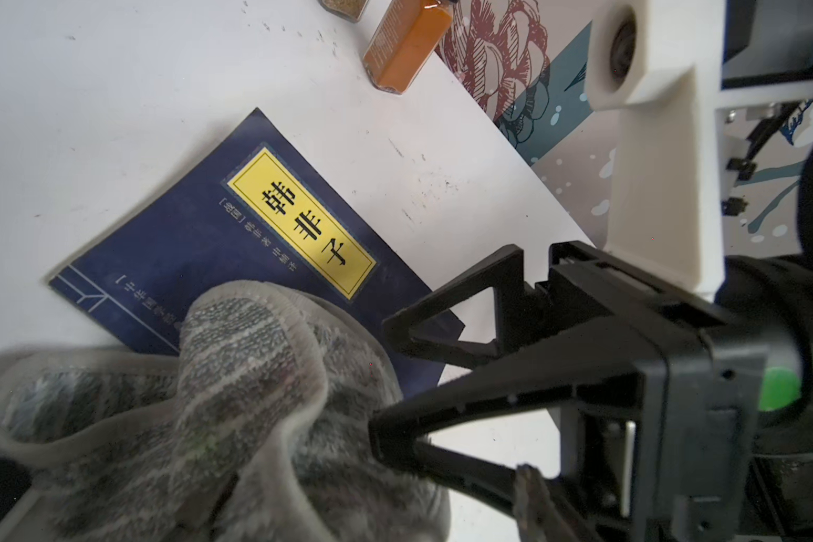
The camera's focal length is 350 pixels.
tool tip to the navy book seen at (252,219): 0.149 m
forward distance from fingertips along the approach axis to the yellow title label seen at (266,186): 0.142 m
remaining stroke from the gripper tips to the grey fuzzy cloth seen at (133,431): 0.036 m
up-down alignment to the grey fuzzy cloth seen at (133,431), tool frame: 0.022 m down
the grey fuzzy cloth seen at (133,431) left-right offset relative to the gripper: 0.094 m left
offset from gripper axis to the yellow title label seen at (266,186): 0.062 m left and 0.043 m up
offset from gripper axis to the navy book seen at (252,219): 0.069 m left and 0.029 m up
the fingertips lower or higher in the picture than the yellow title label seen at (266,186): lower
